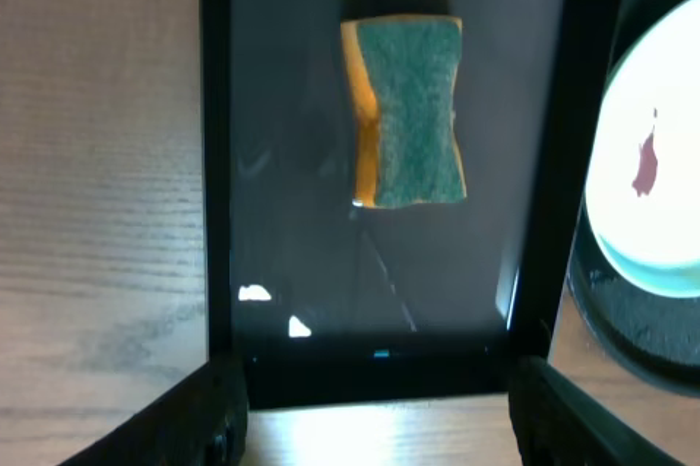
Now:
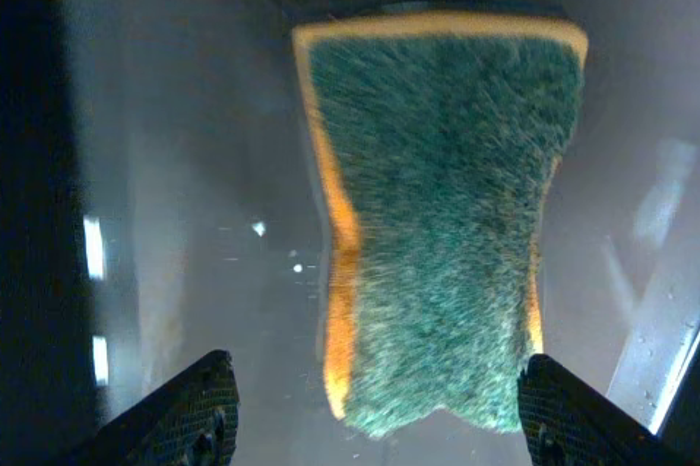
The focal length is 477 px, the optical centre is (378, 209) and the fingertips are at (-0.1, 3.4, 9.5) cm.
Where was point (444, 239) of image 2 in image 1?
[414, 108]
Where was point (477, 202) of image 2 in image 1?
[426, 89]
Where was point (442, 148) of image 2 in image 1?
[410, 68]
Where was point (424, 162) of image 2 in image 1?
[403, 74]
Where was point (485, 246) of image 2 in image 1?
[432, 108]
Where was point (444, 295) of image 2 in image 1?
[417, 133]
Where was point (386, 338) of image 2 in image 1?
[394, 153]
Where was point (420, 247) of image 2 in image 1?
[405, 111]
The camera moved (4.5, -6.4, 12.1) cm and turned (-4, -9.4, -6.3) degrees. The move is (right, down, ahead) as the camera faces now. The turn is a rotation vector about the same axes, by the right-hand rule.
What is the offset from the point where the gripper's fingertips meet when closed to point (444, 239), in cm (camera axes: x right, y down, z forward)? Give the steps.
In image 1: (414, 108)
Lens distortion: small
Corrected for the turn = (414, 108) rotated by (4, 9.4, 6.3) degrees = (509, 78)
Shift in y = 78 - 239 = -161 px
Pixels from centre = 78 - 209 = -131 px
Depth = (focal length * move down - pixels from centre * move ahead) / shift = (477 * (-6.4) - (-131) * 12.1) / (-161) = (-3052.8 - (-1585.1)) / (-161) = -1467.7 / (-161) = 9.1 cm
Right of the camera = (x - centre x) * depth / focal length = (444 - 378) * 9.1 / 477 = 1.3 cm
Down from the camera = (y - centre y) * depth / focal length = (239 - 209) * 9.1 / 477 = 0.6 cm
Offset = (right, down, depth) - fingertips = (1.3, 0.6, 9.1) - (-0.1, 3.4, 9.5) = (1.4, -2.8, -0.4) cm
If I closed now, would that point be between the fingertips? no
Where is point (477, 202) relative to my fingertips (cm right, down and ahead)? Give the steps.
In image 1: (426, 89)
Lens distortion: small
Corrected for the turn = (426, 89) rotated by (4, 9.4, 6.3) degrees = (525, 59)
Shift in y = 59 - 202 = -143 px
Pixels from centre = 59 - 209 = -150 px
Depth = (focal length * move down - pixels from centre * move ahead) / shift = (477 * (-6.4) - (-150) * 12.1) / (-143) = (-3052.8 - (-1815)) / (-143) = -1237.8 / (-143) = 8.7 cm
Right of the camera = (x - centre x) * depth / focal length = (477 - 378) * 8.7 / 477 = 1.8 cm
Down from the camera = (y - centre y) * depth / focal length = (202 - 209) * 8.7 / 477 = -0.1 cm
Offset = (right, down, depth) - fingertips = (1.8, -0.1, 8.7) - (-0.1, 3.4, 9.5) = (1.9, -3.5, -0.8) cm
If I closed now, would that point be between the fingertips? no
